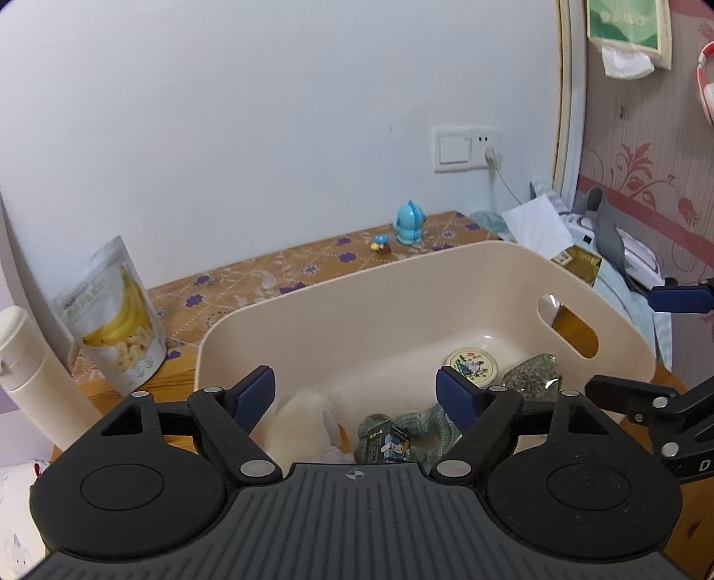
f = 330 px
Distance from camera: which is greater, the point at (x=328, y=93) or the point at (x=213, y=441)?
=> point at (x=328, y=93)
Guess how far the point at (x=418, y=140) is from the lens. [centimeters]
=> 55.8
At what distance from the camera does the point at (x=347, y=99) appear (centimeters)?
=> 47.3
